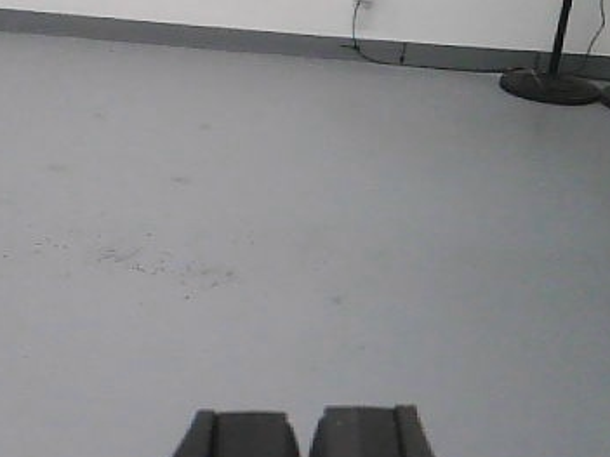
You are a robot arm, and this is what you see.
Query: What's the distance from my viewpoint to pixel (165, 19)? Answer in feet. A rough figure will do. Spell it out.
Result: twelve feet
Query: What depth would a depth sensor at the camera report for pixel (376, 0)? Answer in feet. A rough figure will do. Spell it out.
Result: twelve feet
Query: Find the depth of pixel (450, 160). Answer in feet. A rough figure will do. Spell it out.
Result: nine feet
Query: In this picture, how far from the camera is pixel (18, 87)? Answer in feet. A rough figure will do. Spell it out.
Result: ten feet
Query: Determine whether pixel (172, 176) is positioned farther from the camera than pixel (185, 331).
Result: yes
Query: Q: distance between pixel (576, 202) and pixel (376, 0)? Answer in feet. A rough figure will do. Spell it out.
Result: five feet
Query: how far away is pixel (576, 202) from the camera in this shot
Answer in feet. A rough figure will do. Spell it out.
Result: eight feet
